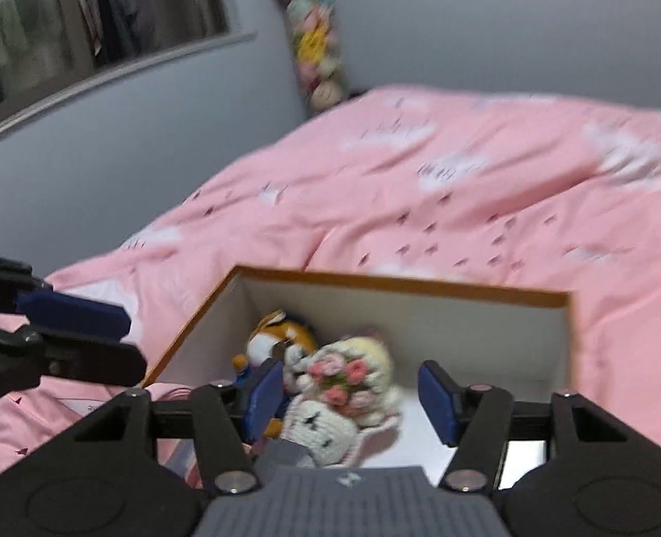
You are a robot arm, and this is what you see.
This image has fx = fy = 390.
Of the white knitted bunny at (325, 428) and the orange plush tiger at (280, 334), which is a longer way from the camera?
the orange plush tiger
Of the container at (563, 336) and the pink bedspread at (516, 195), which is a longer way from the camera?
the pink bedspread
Of the spot at (468, 256) and the spot at (402, 13), which is a longer way from the camera?
the spot at (402, 13)
Of the spot at (513, 23) and the spot at (434, 285), which is a longer way from the camera?
the spot at (513, 23)
Of the spot at (215, 329) and the spot at (547, 28), which is a longer way from the camera?
the spot at (547, 28)
Could you estimate how far the spot at (66, 139) is from the camera? Use inches.
45.7 in
Roughly how far is the pink bedspread at (516, 195) from the white knitted bunny at (325, 428) in the actual scene? Use inches.
16.6 in
